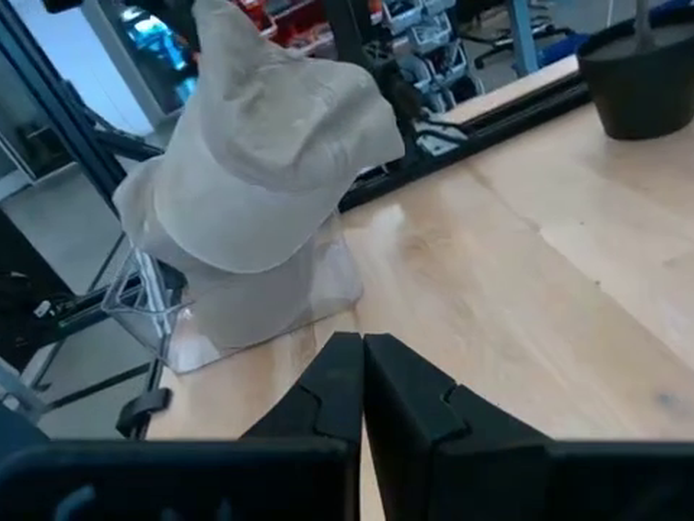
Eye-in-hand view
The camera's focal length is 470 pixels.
How much distance separates the camera from the surface at 190,329? 552 mm.
how far the surface at 649,324 from the surface at 2,417 1437 mm.
i need the depth for the surface at 272,353 468 mm.
How much more remote from the camera is the surface at 2,417 than the surface at 649,324? 822 mm.
How far does the camera sit from the surface at 434,411? 67 mm.
Which sits in front relative to the camera, the surface at 398,320 or the surface at 515,185? The surface at 398,320.
how far is the surface at 272,353 from the surface at 398,320 in real life 132 mm.
